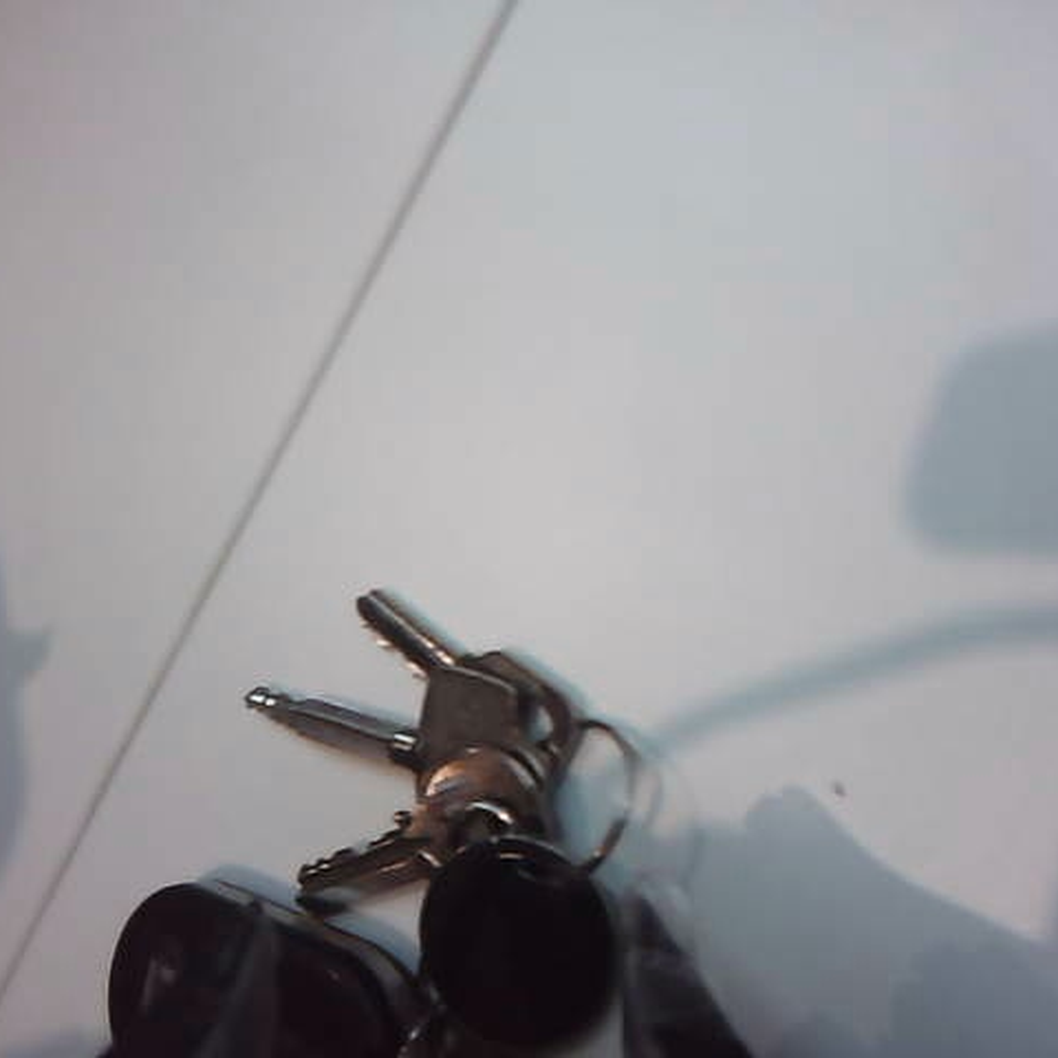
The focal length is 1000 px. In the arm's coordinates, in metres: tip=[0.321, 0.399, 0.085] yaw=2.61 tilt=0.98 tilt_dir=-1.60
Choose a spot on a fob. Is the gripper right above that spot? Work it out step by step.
Fob: pixel (252, 979)
Where the gripper would land: (677, 890)
Gap right in the image ≈ -0.009 m
Gap up in the image ≈ -0.004 m
Image right, in the arm's axes = (cos(yaw), sin(yaw)) = (cos(2.61), sin(2.61)) = (-0.862, 0.507)
Image up, in the arm's axes = (-sin(yaw), cos(yaw)) = (-0.507, -0.862)
Move = gap right × image right + gap up × image up = -0.009 × (-0.862, 0.507) + (-0.004) × (-0.507, -0.862) = (0.010, -0.001) m
New position = tip + move = (0.321, 0.399) + (0.010, -0.001) = (0.331, 0.398) m
Distance to move = √(0.010² + (-0.001)²) = 0.010 m
Lined up (within 0.02 m)? 0.010 < 0.02, so yes
